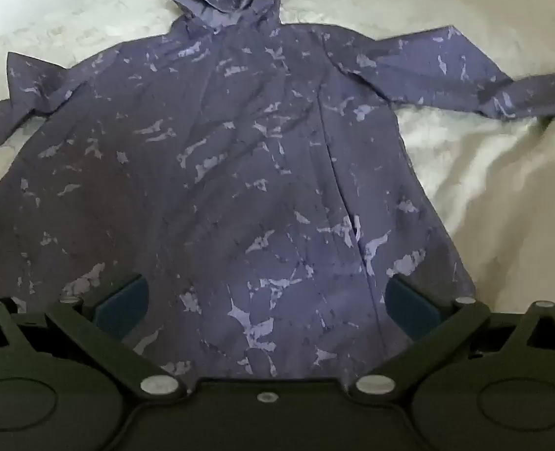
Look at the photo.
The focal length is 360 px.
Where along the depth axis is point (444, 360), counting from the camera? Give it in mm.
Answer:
~66 mm.
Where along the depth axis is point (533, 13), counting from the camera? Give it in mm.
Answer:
~544 mm.
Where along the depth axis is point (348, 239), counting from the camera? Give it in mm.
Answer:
~279 mm.
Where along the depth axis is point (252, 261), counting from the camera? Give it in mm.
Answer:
~272 mm.
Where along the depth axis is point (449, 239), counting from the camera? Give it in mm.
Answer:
~266 mm.
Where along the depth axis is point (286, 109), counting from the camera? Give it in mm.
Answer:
~388 mm.
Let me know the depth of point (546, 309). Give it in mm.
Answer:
~75 mm.
